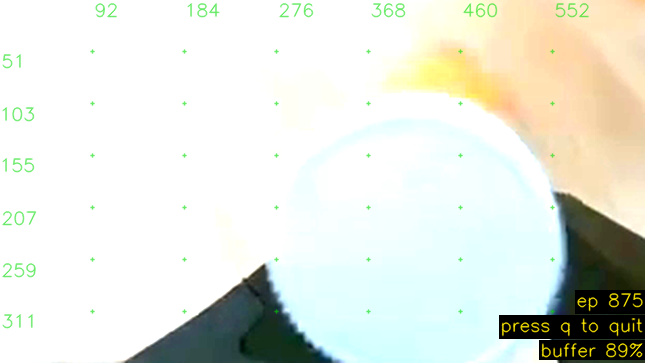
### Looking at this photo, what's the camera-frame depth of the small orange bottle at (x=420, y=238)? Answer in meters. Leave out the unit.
0.058

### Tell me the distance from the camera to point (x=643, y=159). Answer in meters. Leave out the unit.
0.110

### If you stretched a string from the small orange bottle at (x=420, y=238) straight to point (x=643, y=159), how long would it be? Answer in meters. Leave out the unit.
0.070

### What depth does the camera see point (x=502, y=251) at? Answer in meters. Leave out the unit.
0.057

